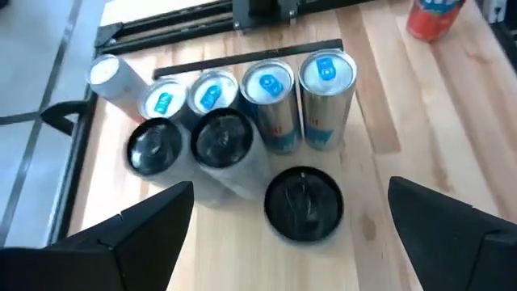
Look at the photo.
How about the black-topped can, does it exceed 7.8 centimeters across?
[A] Yes
[B] No
[B] No
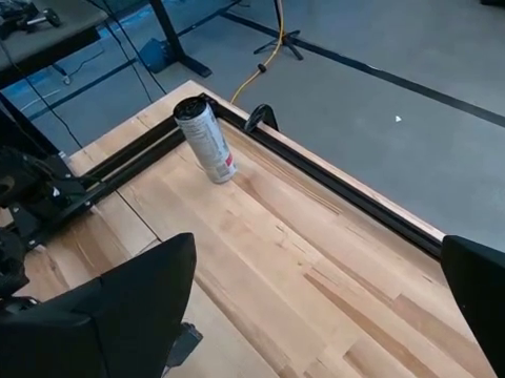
How about the single white can, does it exceed 9 centimeters across?
[A] No
[B] Yes
[A] No
